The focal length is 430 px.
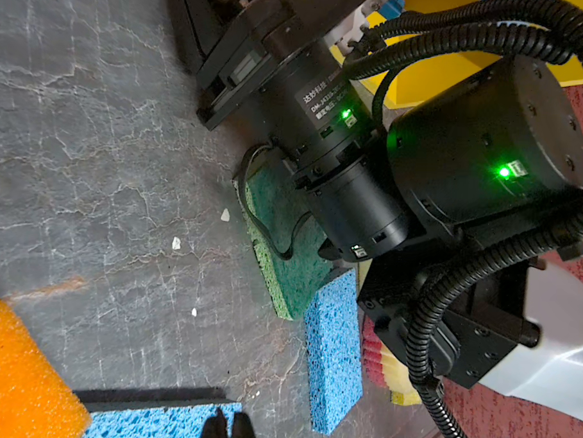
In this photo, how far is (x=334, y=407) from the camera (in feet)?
1.320

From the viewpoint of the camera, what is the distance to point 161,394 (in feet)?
0.805

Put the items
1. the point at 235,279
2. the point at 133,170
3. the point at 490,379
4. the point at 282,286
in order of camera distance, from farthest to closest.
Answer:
1. the point at 282,286
2. the point at 235,279
3. the point at 490,379
4. the point at 133,170

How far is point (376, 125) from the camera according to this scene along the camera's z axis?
0.236 m

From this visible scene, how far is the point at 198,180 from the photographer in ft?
0.879

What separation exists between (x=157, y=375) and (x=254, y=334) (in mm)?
95

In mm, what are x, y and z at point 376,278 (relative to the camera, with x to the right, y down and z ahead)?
(45, 30, 252)

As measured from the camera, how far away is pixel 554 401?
24.8 centimetres

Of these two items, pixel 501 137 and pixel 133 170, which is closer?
pixel 501 137

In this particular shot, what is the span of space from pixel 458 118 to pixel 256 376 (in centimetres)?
22.3

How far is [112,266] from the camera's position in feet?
0.700

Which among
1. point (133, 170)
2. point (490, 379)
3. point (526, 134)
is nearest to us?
point (526, 134)

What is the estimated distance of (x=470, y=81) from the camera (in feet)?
0.634

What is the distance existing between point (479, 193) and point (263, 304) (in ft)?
0.604

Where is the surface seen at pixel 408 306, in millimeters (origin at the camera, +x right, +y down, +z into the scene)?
(57, 41, 234)

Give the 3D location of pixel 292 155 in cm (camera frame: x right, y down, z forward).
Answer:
(-0.1, -3.1, 23.0)

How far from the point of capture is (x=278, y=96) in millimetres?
217

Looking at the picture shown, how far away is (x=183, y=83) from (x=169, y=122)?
27mm

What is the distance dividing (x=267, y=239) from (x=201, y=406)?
0.111m

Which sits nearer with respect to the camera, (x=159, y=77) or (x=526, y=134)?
(x=526, y=134)

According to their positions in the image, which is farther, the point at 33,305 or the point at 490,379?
the point at 490,379

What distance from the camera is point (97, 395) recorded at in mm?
209

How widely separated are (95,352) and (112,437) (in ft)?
0.122
